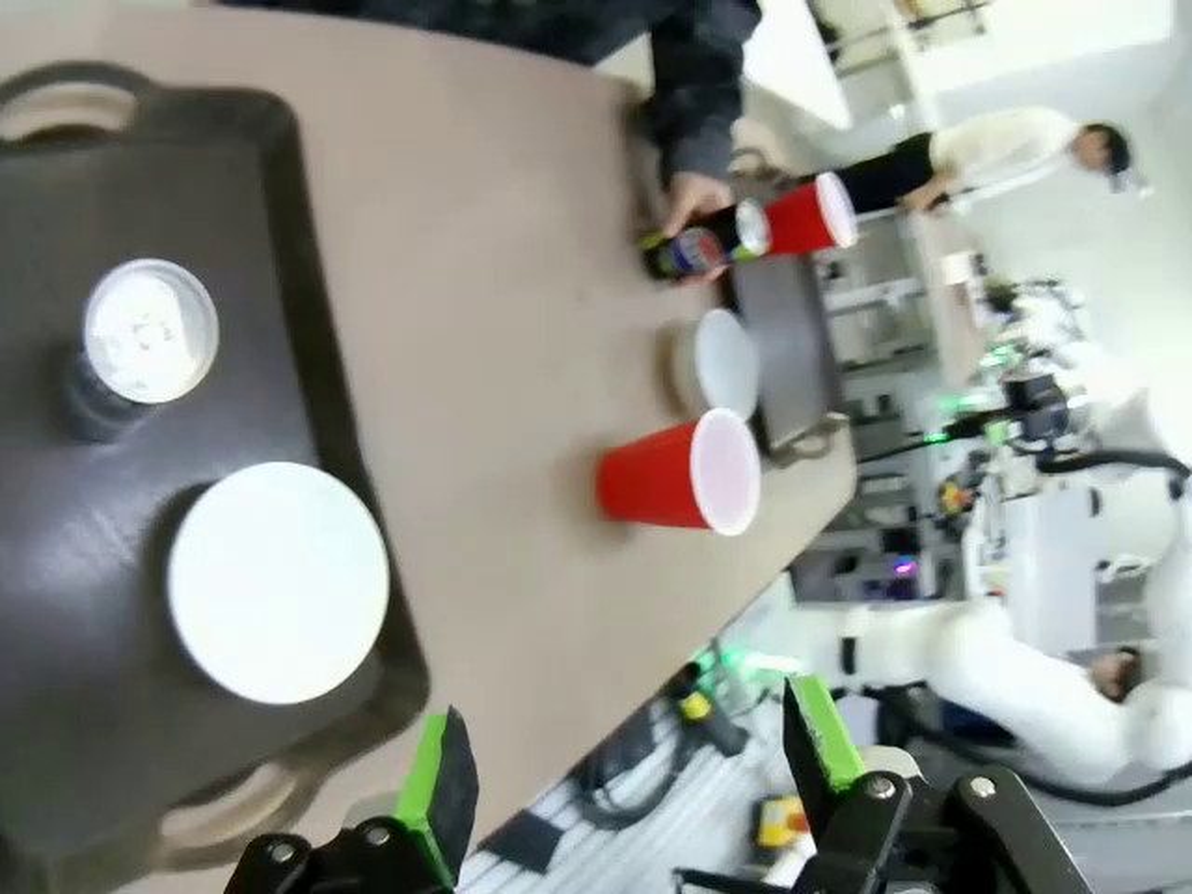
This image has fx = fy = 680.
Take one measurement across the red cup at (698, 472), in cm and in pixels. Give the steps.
True size ≈ 13.5 cm
Opposite edges: (598, 472), (758, 472)
Size in the image = 758 − 598 = 160 px
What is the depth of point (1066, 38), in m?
2.577
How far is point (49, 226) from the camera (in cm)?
25.7
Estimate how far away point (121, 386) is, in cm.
19.8
